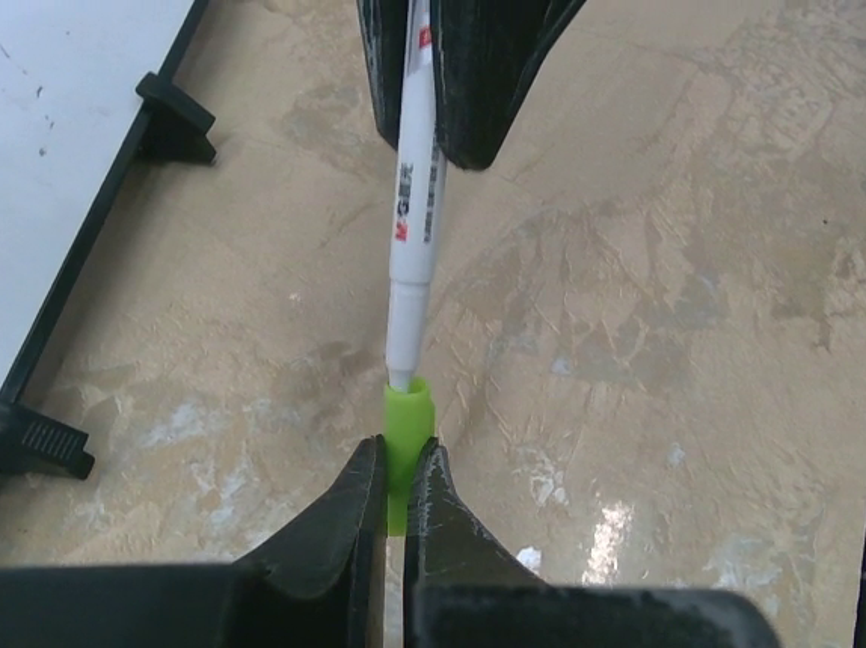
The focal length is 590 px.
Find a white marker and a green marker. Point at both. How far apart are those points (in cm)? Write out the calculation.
White marker: at (420, 177), depth ≈ 11.5 cm
Green marker: at (411, 410), depth ≈ 13.5 cm
Difference across the image ≈ 4.7 cm
Depth difference = 13.5 - 11.5 = 2.0 cm
Straight-line distance = sqrt(difference across the image^2 + depth difference^2) = sqrt(4.7^2 + 2.0^2) = 5.1 cm
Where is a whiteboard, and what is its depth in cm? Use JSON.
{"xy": [41, 74], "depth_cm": 22.1}
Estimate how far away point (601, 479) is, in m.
0.212
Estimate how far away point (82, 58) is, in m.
0.233
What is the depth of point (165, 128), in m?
0.253
